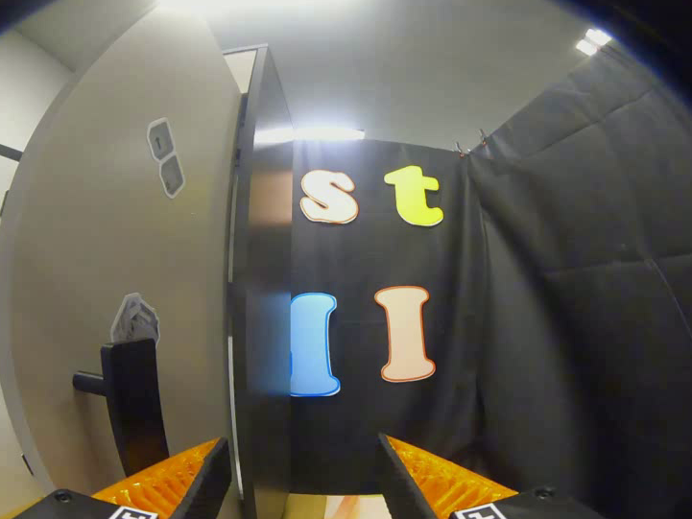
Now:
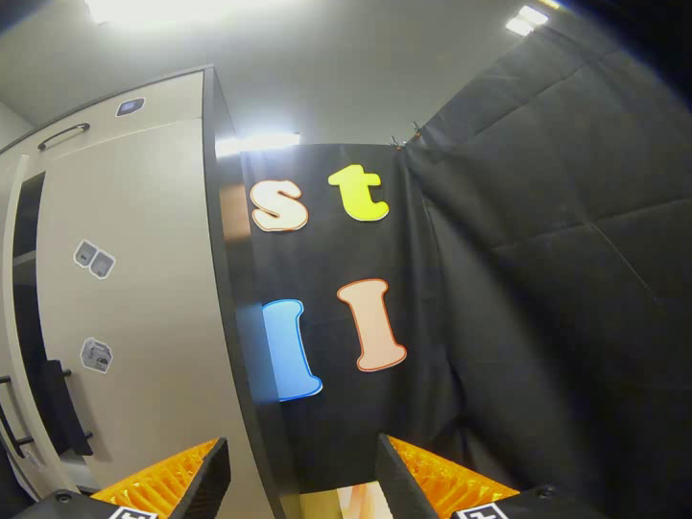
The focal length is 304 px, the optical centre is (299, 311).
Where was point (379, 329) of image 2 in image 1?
[412, 340]
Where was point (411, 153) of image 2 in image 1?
[474, 161]
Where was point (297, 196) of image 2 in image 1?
[349, 189]
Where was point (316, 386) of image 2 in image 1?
[333, 387]
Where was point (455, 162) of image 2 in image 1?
[518, 176]
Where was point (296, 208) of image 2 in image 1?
[346, 202]
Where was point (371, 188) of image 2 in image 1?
[428, 192]
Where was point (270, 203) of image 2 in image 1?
[320, 193]
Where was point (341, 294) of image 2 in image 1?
[378, 296]
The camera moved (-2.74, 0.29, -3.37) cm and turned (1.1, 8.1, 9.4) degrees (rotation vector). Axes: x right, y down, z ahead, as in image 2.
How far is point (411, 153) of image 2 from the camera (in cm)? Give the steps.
Same point in image 1: (474, 161)
Lens distortion: too large to triangulate
Estimated depth ~ 102.4 cm
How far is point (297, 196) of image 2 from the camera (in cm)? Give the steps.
Same point in image 1: (349, 189)
Lens distortion: too large to triangulate
Estimated depth ~ 96.6 cm
